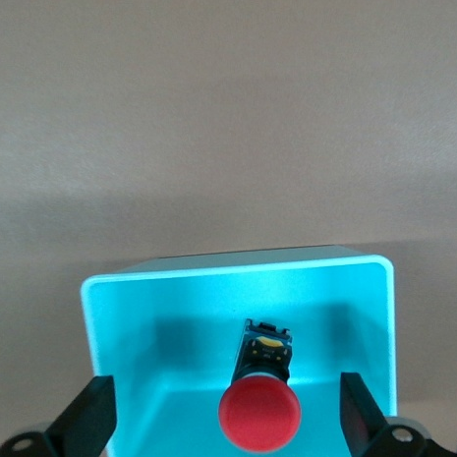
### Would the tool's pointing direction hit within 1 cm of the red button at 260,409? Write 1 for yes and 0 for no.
0

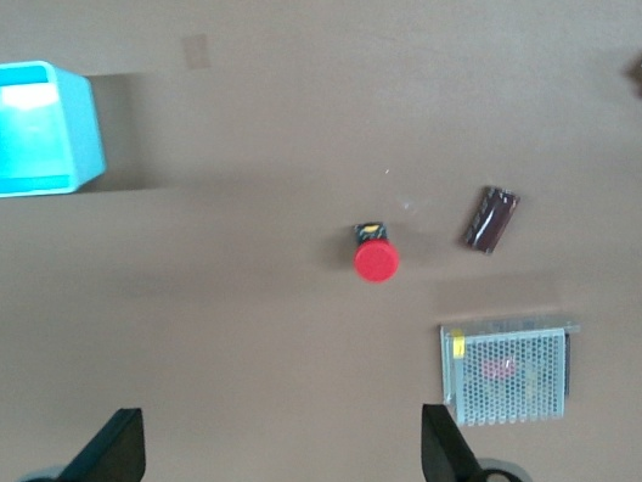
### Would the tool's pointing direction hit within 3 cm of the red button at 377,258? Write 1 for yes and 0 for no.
0

